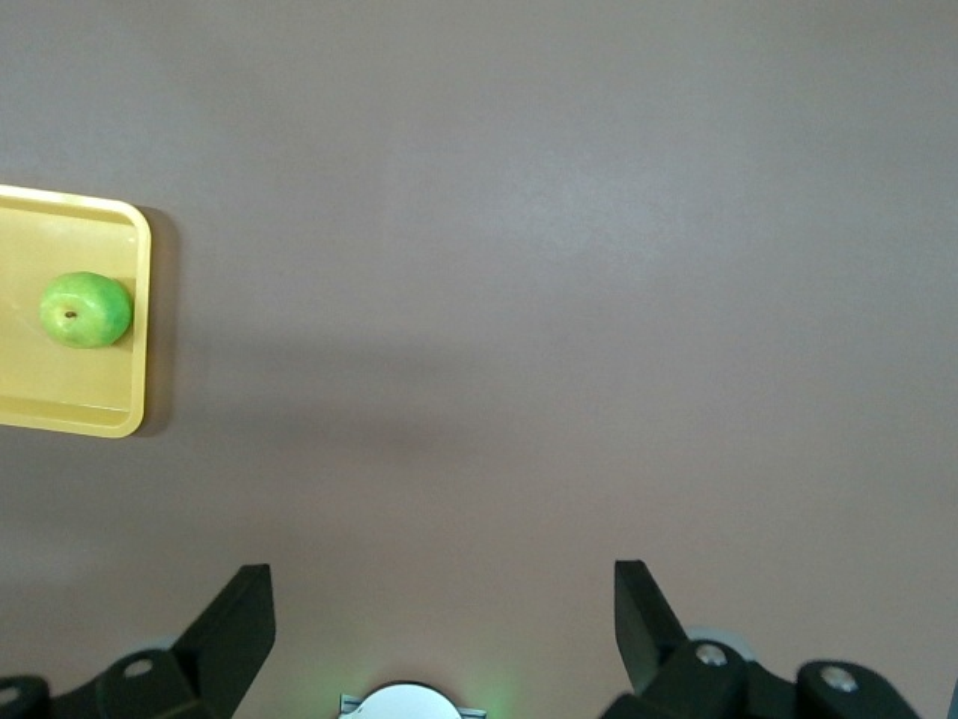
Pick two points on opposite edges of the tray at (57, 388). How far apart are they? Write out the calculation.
Actual size ≈ 26.2 cm
Endpoints: (68, 432), (76, 196)
Size in the image = √((76 − 68)² + (432 − 196)²) = 236 px
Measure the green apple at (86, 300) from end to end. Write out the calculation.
Actual size ≈ 8.0 cm
Endpoints: (86, 271), (86, 348)
Size in the image = 348 − 271 = 77 px
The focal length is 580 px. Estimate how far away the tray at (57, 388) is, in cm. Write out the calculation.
Distance = focal length × actual size / size in the image = 580 × 26.2 / 236 = 64.4 cm
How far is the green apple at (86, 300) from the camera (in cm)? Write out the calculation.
Distance = focal length × actual size / size in the image = 580 × 8.0 / 77 = 60.3 cm
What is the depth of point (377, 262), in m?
0.647
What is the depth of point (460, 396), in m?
0.671
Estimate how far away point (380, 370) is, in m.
0.667
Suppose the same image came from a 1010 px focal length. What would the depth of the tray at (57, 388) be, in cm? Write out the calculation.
Distance = focal length × actual size / size in the image = 1010 × 26.2 / 236 = 112.1 cm
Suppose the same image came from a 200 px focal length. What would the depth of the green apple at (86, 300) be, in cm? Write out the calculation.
Distance = focal length × actual size / size in the image = 200 × 8.0 / 77 = 20.8 cm
